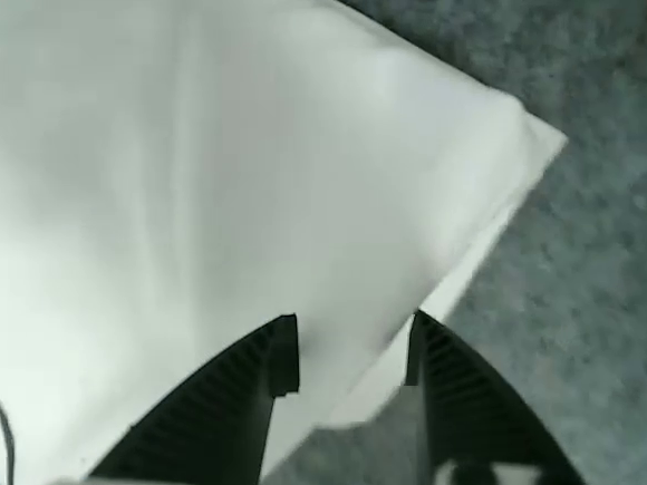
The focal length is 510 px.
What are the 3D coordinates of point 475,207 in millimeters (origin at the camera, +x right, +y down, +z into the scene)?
(35, -8, 118)

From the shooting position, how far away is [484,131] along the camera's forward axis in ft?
0.360

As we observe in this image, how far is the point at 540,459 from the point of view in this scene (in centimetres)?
8.2

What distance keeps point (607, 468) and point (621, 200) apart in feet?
0.345

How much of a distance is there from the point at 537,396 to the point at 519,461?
7.8 cm

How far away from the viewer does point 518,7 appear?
3.74 inches

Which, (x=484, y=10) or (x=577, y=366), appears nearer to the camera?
(x=484, y=10)

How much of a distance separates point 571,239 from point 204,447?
0.094 meters

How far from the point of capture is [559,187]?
115 millimetres

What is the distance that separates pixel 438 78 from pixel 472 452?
71 mm

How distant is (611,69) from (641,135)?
0.017 meters

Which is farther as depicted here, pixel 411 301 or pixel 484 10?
pixel 411 301

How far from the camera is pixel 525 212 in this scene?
0.118m

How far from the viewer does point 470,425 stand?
0.298 feet

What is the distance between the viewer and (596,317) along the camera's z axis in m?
0.135

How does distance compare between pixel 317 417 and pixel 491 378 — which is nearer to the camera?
pixel 491 378

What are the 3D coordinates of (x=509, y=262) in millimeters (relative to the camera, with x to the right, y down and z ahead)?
(46, 5, 126)

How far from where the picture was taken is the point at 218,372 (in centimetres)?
10.8

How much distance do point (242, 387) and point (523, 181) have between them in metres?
0.076

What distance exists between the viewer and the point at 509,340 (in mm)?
139

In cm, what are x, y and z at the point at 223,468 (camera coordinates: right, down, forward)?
(-1.7, 3.8, 8.6)
